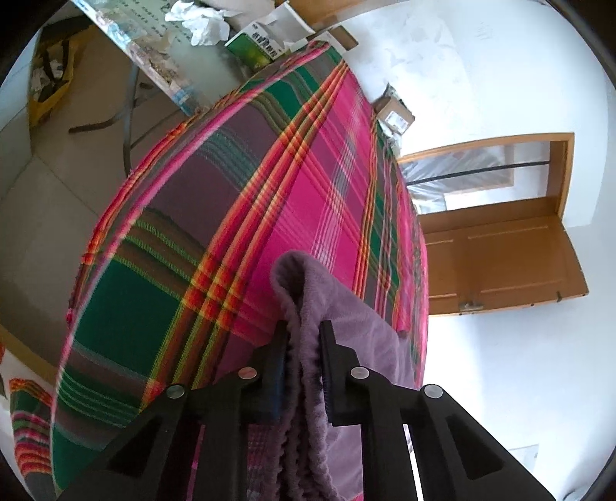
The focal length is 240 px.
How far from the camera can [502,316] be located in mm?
1300

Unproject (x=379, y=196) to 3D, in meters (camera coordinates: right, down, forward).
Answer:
(0.112, -0.106, 0.346)

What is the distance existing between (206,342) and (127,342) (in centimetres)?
3.8

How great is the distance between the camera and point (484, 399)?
1107mm

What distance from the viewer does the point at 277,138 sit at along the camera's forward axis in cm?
15.5

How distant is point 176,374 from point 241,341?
0.039 metres

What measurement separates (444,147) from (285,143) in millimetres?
1533

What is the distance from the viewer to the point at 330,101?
0.250 m

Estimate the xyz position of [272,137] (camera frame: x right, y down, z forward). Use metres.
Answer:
(-0.025, -0.090, 0.150)

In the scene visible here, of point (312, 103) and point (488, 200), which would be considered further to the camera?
point (488, 200)

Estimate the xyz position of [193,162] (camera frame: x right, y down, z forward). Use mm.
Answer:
(-56, -51, 101)

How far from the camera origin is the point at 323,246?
191 mm

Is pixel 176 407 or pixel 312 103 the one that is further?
pixel 312 103

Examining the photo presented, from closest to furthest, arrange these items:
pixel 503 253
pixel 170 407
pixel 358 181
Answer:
pixel 170 407 < pixel 358 181 < pixel 503 253

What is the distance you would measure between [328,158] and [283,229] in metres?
0.111

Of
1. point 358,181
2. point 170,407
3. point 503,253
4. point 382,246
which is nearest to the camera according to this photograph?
point 170,407

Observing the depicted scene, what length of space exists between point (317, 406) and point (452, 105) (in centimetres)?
155.0

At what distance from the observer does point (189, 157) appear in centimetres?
10.0

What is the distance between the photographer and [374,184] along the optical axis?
33.1cm

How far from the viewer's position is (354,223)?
0.823 ft

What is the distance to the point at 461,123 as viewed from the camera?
1.016m

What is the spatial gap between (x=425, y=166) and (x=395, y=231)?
65.75 inches

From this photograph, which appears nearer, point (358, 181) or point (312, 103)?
point (312, 103)
